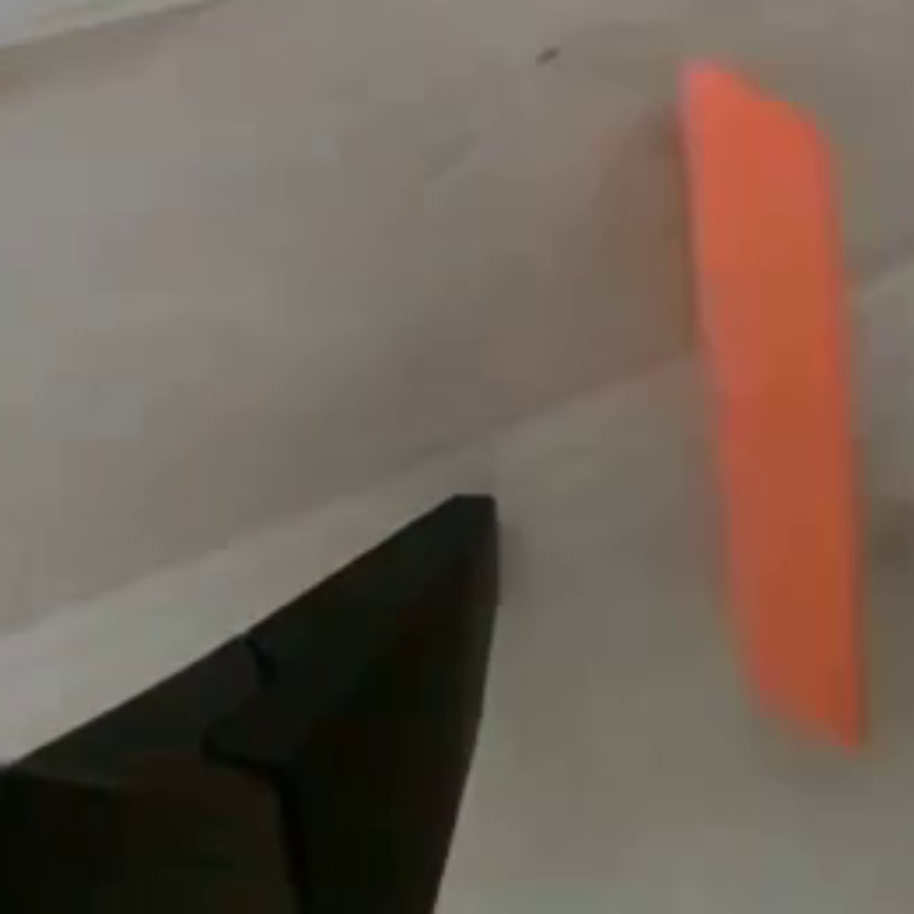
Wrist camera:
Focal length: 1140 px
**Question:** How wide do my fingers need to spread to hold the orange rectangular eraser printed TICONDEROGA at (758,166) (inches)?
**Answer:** Around 0.5 inches across.

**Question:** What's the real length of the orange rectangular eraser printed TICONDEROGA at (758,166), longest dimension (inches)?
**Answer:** Maybe 2.5 inches.

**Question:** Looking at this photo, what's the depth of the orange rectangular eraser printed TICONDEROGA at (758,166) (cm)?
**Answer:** It's about 11.0 centimeters away.

